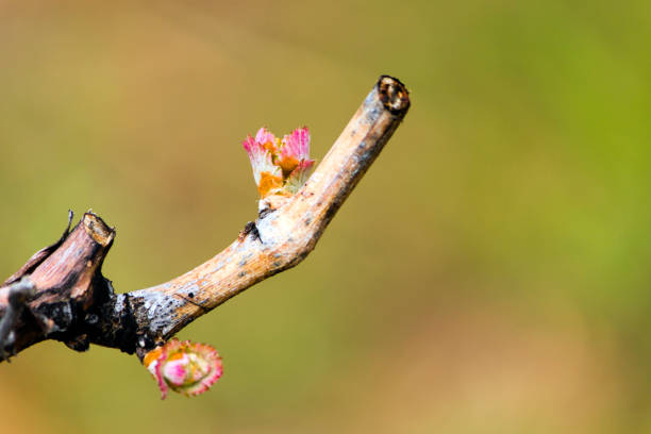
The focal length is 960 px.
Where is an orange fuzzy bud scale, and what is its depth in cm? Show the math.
Location: (184, 367)
Endpoints: (143, 363), (222, 369)
Size in the image = √((222 − 143)² + (369 − 363)²) = 79 px
True size ≈ 1.6 cm
Depth = focal length × true size / size in the image = 960 × 1.6 / 79 = 19.4 cm
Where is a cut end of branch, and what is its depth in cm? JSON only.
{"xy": [394, 95], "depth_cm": 18.6}
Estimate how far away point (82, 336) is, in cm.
20.0
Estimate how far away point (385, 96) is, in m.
0.186
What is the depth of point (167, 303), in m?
0.201
